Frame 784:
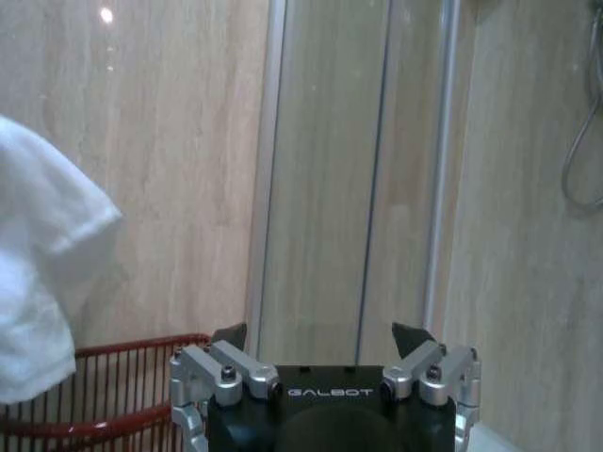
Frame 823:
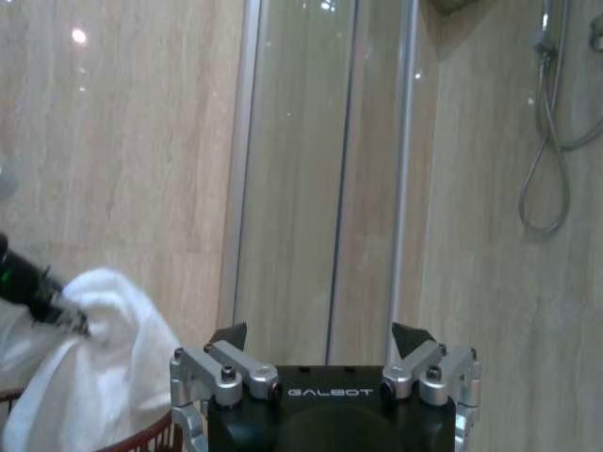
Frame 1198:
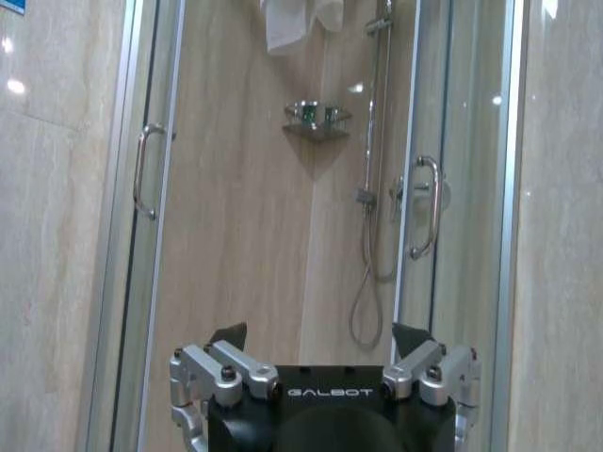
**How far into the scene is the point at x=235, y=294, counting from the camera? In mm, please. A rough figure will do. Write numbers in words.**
One thousand two hundred ninety-three millimetres

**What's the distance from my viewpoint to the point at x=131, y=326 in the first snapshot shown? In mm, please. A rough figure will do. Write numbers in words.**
Six hundred sixty-six millimetres

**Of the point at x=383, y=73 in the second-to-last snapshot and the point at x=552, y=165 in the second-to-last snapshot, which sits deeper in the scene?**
The point at x=552, y=165 in the second-to-last snapshot

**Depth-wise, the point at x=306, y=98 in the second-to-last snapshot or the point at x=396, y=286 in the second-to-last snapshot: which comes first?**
The point at x=396, y=286 in the second-to-last snapshot

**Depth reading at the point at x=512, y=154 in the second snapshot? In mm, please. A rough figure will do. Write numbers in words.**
One thousand thirty-four millimetres

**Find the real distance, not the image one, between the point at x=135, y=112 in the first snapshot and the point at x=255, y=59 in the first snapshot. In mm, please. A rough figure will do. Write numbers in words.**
Two hundred eighty-eight millimetres

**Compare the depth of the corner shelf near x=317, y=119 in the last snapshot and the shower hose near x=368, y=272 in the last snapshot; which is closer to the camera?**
The shower hose

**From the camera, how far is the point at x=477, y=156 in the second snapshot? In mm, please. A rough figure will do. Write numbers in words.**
One thousand one hundred twenty-seven millimetres

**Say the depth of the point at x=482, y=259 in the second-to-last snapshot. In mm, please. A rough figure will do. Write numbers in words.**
One thousand sixty-nine millimetres

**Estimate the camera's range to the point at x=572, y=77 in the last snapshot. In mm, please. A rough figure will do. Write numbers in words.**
Eight hundred one millimetres

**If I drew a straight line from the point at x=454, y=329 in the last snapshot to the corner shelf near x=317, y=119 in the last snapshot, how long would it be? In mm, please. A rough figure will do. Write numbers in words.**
Eight hundred sixty-four millimetres

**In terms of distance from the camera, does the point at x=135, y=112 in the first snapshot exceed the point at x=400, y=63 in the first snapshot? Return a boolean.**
True

